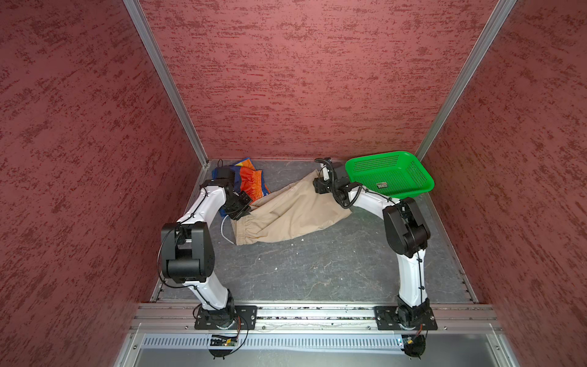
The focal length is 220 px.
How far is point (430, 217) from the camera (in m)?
1.03
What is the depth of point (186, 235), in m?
0.51
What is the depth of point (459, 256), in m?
0.95
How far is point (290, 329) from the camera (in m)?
0.74
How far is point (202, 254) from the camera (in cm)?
47.6
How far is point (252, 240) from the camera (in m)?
0.88
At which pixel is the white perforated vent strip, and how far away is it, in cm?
(273, 343), 71.3 cm
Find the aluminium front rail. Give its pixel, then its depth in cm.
(484, 317), 77.6 cm
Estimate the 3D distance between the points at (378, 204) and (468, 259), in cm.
59.0
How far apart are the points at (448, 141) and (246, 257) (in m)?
1.03
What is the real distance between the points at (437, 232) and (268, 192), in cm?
78.9
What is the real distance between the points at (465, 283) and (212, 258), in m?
0.95
